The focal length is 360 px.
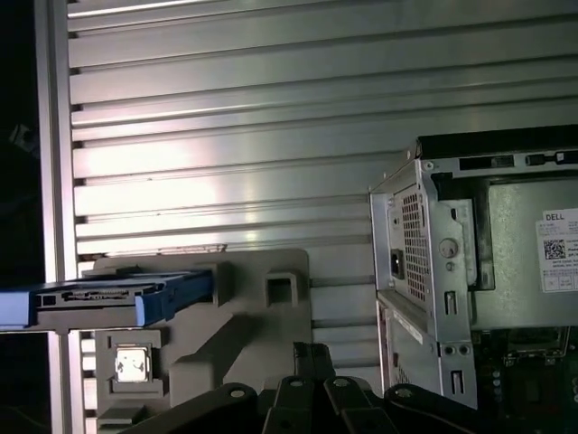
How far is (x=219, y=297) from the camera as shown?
31.6cm

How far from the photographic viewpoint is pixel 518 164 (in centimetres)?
17.8

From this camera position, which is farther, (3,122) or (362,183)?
(3,122)

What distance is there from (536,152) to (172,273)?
0.28 meters

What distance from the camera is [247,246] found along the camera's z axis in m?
0.36

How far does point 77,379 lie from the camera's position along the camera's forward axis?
36.4 centimetres

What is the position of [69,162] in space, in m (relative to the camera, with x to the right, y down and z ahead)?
(-0.232, -0.063, 0.374)

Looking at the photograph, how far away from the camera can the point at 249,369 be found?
1.130 feet

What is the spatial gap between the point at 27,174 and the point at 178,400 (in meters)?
1.36

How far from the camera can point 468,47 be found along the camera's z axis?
13.74 inches

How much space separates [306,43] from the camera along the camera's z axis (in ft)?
1.18

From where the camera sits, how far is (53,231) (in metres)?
0.37

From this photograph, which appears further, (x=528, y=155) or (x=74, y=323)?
(x=74, y=323)

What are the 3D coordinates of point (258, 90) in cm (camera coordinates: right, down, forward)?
(-3.1, -13.3, 36.2)

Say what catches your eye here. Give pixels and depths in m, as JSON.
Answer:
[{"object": "grey fixture", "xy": [239, 303], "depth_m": 0.348}, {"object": "disk", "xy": [118, 293], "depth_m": 0.205}]

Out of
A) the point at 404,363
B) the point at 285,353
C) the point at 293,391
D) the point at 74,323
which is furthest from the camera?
the point at 285,353

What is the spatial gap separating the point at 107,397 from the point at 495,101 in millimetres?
474

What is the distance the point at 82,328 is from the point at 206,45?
29.6 cm
